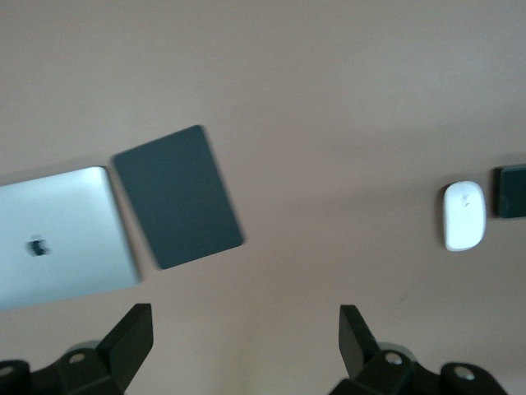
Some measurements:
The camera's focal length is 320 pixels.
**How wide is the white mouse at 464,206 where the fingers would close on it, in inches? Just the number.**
2.5

